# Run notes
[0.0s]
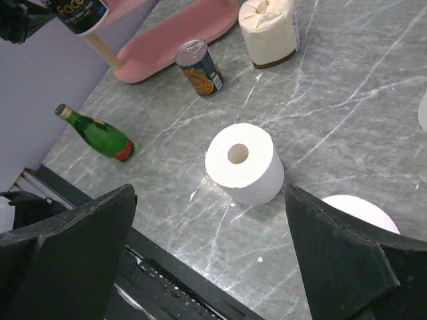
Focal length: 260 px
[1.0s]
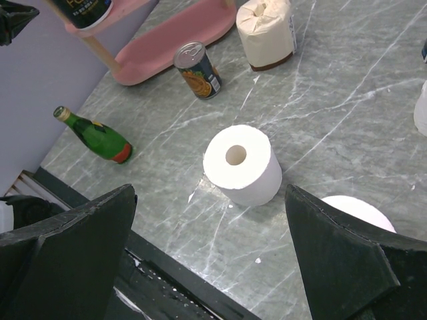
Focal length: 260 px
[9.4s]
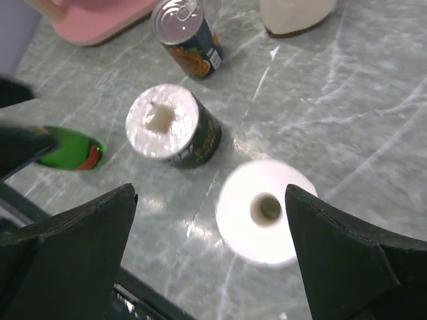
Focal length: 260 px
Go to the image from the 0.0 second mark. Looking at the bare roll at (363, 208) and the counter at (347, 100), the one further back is the counter.
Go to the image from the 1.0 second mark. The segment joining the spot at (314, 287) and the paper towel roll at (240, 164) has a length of 300 millimetres.
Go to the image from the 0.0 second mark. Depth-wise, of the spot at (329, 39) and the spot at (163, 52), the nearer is the spot at (329, 39).
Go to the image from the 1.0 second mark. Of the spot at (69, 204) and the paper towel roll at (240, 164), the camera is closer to the paper towel roll at (240, 164).
